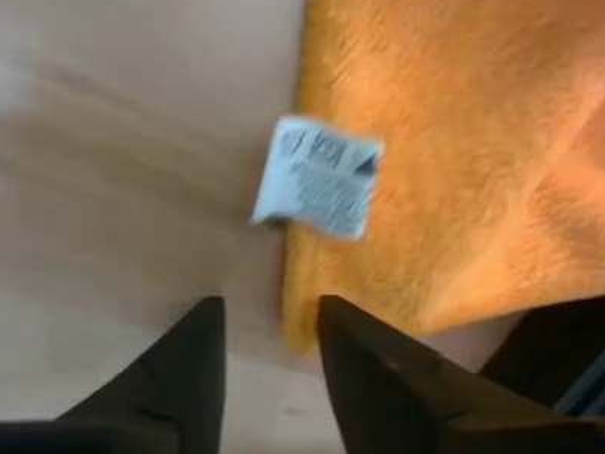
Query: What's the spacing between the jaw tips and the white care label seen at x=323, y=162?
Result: 0.04 m
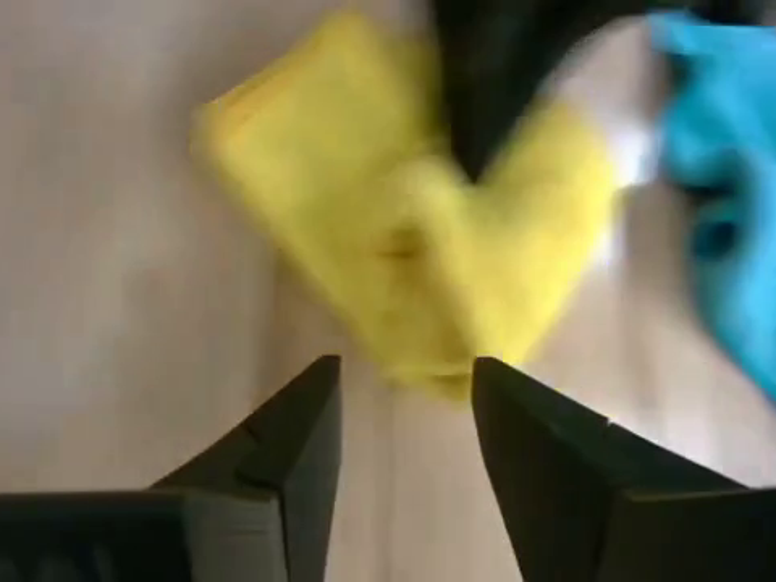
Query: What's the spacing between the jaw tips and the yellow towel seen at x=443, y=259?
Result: 0.06 m
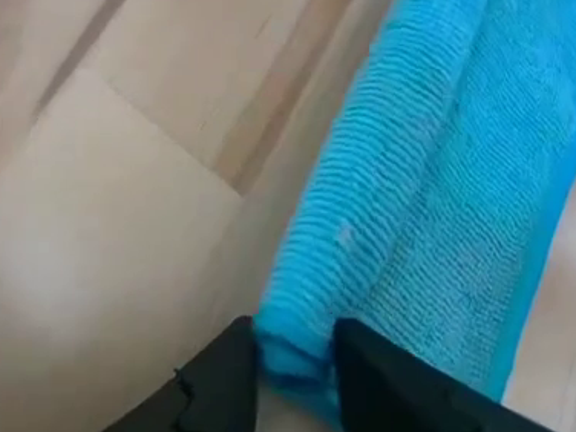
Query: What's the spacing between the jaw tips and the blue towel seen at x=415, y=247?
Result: 0.04 m
